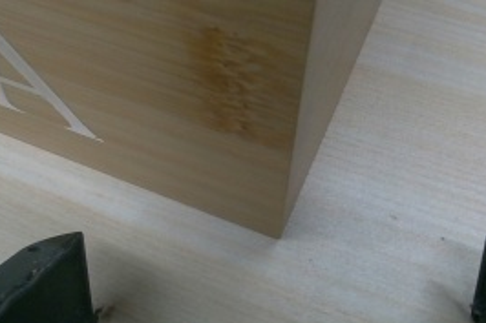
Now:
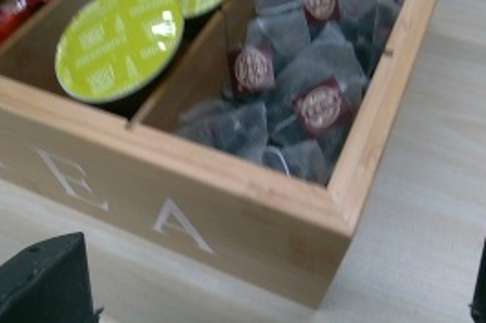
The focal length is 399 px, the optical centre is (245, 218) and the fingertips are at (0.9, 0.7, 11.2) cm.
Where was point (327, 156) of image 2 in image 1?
out of view
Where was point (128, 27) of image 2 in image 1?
out of view
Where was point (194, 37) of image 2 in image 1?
out of view
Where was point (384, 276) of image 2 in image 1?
[391, 185]
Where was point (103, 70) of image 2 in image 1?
out of view
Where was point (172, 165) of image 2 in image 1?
out of view
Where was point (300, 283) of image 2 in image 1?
[243, 181]
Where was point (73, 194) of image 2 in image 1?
out of view
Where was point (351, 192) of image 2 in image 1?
out of view
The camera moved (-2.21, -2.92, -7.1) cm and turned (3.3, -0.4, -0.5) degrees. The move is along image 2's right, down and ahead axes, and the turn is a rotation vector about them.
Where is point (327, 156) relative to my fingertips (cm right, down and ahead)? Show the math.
In image 1: out of view, so can't triangulate
Depth by eye ~ 16.2 cm
Right of the camera = (x - centre x) * depth / focal length = (327 - 245) * 16.2 / 399 = 3.3 cm
Down from the camera = (y - centre y) * depth / focal length = (156 - 218) * 16.2 / 399 = -2.5 cm
Offset = (right, down, depth) - fingertips = (3.3, -2.5, 16.2) - (0.9, 0.7, 11.2) = (2.4, -3.2, 5.0) cm
Would the fingertips close on that exact spot? no
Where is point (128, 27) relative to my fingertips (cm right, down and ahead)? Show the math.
In image 1: out of view, so can't triangulate
Depth by eye ~ 14.7 cm
Right of the camera = (x - centre x) * depth / focal length = (128 - 245) * 14.7 / 399 = -4.3 cm
Down from the camera = (y - centre y) * depth / focal length = (27 - 218) * 14.7 / 399 = -7.0 cm
Offset = (right, down, depth) - fingertips = (-4.3, -7.0, 14.7) - (0.9, 0.7, 11.2) = (-5.2, -7.7, 3.5) cm
Would the fingertips close on that exact spot? no
